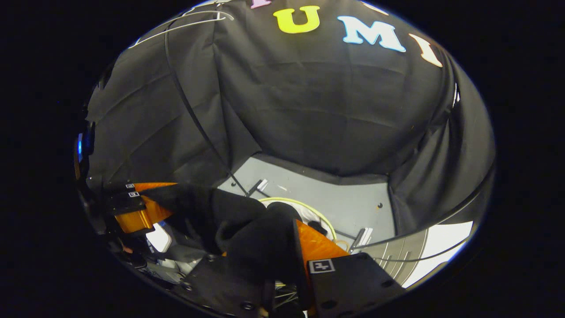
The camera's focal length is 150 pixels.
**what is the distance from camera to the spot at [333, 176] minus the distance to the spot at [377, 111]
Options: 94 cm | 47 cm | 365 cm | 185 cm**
47 cm

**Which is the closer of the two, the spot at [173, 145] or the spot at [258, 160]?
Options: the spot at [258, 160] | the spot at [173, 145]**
the spot at [173, 145]

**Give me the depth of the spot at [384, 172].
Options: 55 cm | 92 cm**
92 cm

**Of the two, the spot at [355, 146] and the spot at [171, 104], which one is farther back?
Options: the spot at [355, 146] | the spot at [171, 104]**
the spot at [355, 146]

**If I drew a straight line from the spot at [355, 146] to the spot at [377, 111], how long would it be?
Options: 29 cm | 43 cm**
29 cm

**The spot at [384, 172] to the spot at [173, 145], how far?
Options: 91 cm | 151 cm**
151 cm

